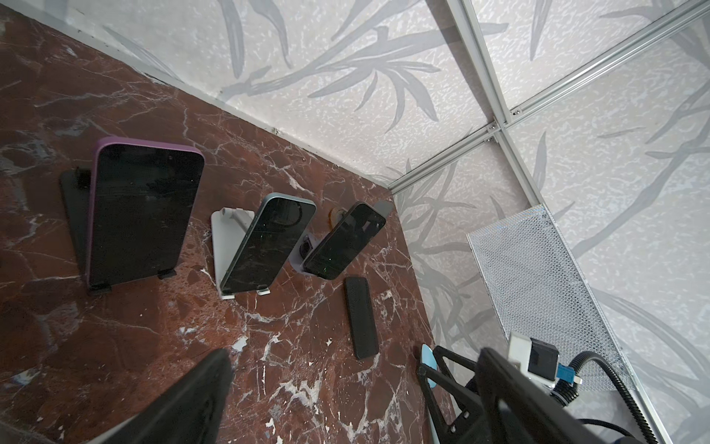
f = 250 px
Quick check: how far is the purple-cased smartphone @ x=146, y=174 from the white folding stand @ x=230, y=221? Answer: ~6.8 in
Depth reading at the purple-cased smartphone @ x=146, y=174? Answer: ~7.8 in
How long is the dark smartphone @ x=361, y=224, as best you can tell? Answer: ~5.7 in
